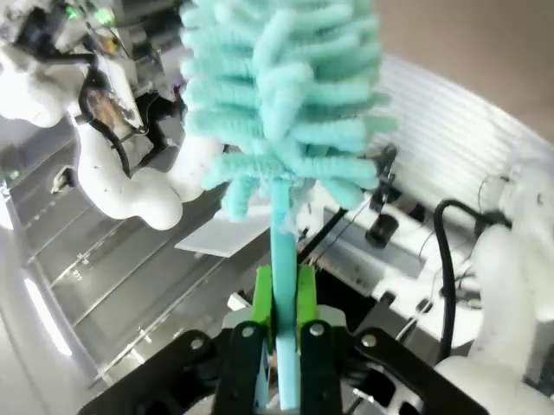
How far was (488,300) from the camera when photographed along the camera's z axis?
0.462 metres

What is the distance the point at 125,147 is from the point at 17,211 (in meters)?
2.694

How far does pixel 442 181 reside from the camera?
886 mm

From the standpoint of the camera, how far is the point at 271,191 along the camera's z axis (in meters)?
0.110

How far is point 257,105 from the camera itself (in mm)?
99

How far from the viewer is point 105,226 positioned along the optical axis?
10.845ft

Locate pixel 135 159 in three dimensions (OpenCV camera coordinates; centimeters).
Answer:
(-128.3, -49.4, 262.8)

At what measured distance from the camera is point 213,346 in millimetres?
99

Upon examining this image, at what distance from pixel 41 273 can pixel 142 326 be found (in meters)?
1.558

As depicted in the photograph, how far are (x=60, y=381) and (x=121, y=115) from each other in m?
2.311

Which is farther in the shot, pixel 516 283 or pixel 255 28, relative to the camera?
pixel 516 283

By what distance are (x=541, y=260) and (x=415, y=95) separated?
54.6 cm

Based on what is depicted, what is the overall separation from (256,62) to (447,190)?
973 mm

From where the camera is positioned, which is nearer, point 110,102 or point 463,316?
point 463,316

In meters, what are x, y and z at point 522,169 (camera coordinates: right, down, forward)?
(0.640, -0.114, 0.630)

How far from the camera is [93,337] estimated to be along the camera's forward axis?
8.329ft

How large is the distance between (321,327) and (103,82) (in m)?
2.766

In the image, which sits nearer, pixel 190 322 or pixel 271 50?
pixel 271 50

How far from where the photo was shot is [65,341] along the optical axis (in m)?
2.378

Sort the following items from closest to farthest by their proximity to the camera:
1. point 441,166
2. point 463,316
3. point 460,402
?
point 460,402
point 441,166
point 463,316

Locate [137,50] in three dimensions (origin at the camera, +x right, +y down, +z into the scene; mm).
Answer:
(-986, -1156, 1856)

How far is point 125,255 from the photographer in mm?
3076

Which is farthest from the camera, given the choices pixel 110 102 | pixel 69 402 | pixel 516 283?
pixel 110 102
